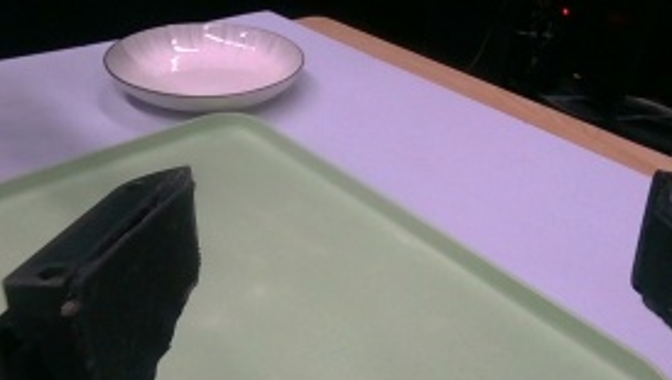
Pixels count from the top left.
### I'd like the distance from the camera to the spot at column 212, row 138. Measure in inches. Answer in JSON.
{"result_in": 17.1}

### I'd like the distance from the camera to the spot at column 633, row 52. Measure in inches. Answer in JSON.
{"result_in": 69.3}

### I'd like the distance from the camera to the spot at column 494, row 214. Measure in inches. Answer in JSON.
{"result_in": 14.9}

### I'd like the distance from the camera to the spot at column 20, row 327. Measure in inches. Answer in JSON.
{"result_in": 2.6}

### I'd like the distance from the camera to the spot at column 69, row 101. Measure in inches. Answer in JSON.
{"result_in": 18.7}

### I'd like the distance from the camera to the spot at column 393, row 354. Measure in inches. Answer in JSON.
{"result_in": 10.8}

